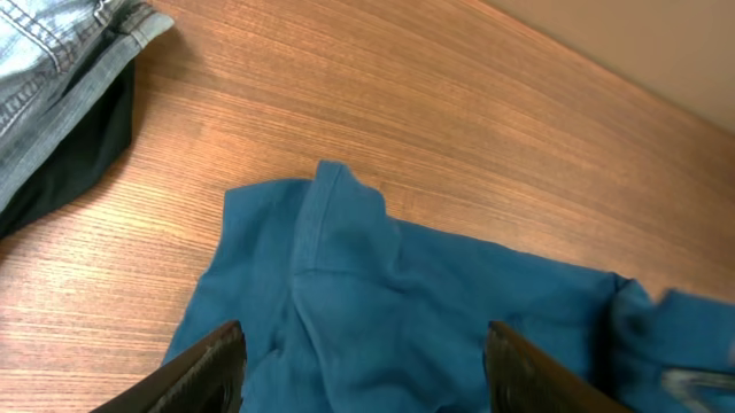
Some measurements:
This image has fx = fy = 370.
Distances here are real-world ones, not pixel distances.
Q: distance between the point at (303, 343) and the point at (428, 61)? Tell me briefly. My estimate is 31.9 cm.
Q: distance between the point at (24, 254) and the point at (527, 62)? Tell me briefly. My estimate is 53.8 cm.
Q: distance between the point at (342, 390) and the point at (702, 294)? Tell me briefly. My estimate is 53.2 cm.
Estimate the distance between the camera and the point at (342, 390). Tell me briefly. 29.0 cm or so.
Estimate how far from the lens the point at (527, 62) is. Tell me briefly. Somewhere near 47.7 cm.
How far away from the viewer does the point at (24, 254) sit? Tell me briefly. 24.4 cm from the camera.
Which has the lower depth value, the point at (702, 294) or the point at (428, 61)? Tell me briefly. The closer one is the point at (428, 61).
